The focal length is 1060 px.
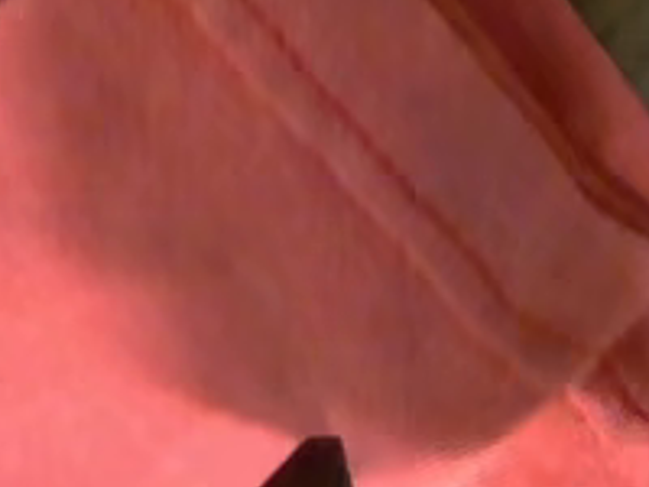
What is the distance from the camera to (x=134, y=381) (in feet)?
0.430

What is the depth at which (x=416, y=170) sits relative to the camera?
0.110m

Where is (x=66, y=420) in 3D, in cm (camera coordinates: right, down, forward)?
(-3.0, 2.1, 13.5)

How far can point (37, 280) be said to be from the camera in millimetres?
130

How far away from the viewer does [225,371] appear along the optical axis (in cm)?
12.7

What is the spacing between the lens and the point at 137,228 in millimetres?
124

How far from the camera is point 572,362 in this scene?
112 millimetres

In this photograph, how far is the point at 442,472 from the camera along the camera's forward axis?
12.2 cm

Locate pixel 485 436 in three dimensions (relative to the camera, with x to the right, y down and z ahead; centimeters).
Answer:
(1.8, 2.1, 11.9)

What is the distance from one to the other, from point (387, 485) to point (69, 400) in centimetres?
3.9

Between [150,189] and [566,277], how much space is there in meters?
0.047

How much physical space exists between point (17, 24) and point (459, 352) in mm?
60

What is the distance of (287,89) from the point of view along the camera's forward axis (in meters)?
0.112

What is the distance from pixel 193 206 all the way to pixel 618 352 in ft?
0.161

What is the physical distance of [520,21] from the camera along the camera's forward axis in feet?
0.348

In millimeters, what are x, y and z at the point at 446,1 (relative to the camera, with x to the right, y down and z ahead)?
(13, -25, 106)

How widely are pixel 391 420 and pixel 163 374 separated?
1.08 inches
